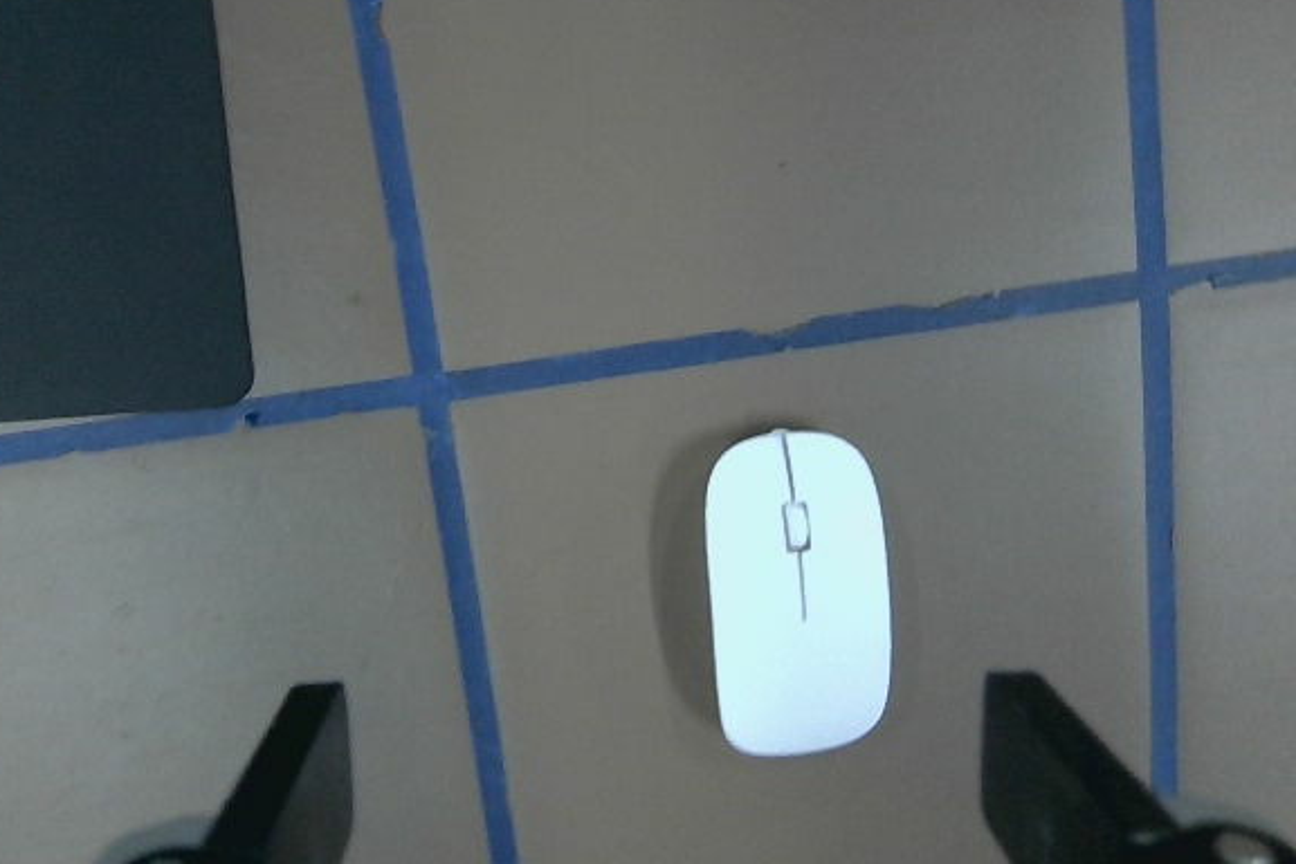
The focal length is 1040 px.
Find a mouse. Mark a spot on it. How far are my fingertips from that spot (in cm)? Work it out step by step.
Where the fingertips would meet: at (658, 701), depth ~ 16.0 cm
Mouse: at (798, 589), depth ~ 32.9 cm
Forward = object depth - fingertip depth = 32.9 - 16.0 = 16.9 cm
Right of the fingertips ~ 5.6 cm
Down from the fingertips ~ 2.6 cm
Distance = sqrt(forward**2 + right**2 + down**2) = sqrt(16.9**2 + 5.6**2 + 2.6**2) = 18.0 cm
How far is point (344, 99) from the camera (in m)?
0.318
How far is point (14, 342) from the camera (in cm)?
32.4
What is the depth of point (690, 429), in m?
0.343
